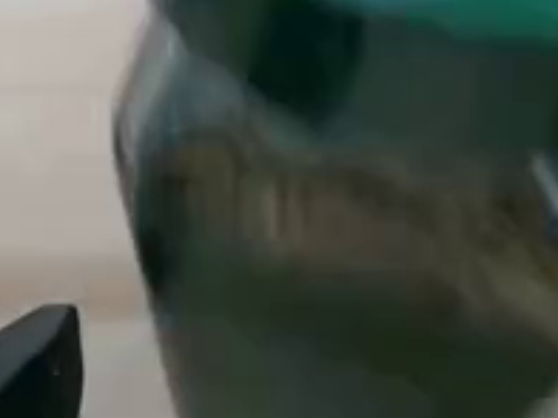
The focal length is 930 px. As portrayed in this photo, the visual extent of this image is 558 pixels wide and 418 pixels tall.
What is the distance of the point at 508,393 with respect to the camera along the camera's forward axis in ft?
0.31

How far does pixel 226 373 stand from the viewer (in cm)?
11.4

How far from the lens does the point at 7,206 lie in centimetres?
17.0

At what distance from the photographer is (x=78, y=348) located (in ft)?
0.34

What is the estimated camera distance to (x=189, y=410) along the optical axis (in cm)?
13.8

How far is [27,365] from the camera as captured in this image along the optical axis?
86mm

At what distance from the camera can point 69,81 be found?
0.19 metres

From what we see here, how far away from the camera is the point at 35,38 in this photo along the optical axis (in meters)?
0.19

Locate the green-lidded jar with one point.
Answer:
[456, 75]
